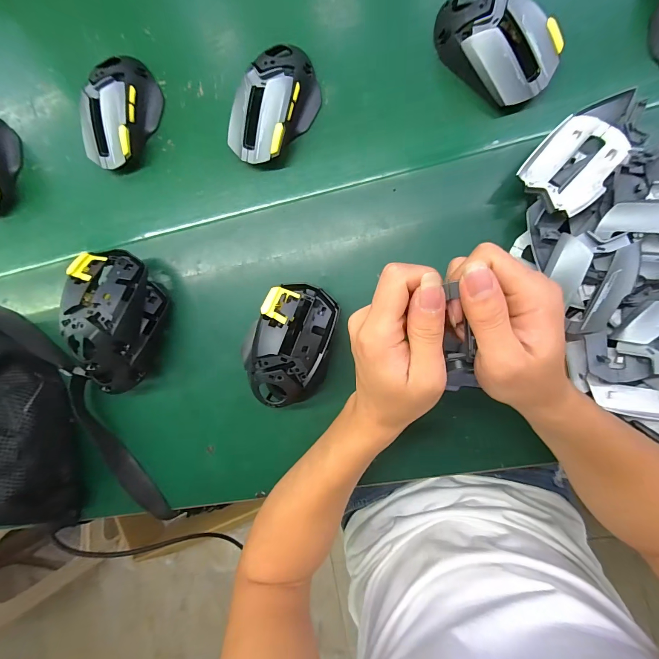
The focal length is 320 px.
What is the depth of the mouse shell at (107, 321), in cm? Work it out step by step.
Edges: (114, 249), (113, 394)
True size ≈ 14.5 cm
Size in pixels = √((114 − 113)² + (394 − 249)²) = 145 px
Distance from the camera = focal length × true size / size in pixels = 320 × 14.5 / 145 = 32.0 cm
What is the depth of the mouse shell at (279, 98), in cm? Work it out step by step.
Edges: (271, 46), (271, 161)
True size ≈ 11.2 cm
Size in pixels = 161 − 46 = 115 px
Distance from the camera = focal length × true size / size in pixels = 320 × 11.2 / 115 = 31.2 cm
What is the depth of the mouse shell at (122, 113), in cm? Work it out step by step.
Edges: (122, 55), (122, 171)
True size ≈ 12.3 cm
Size in pixels = 171 − 55 = 116 px
Distance from the camera = focal length × true size / size in pixels = 320 × 12.3 / 116 = 33.9 cm
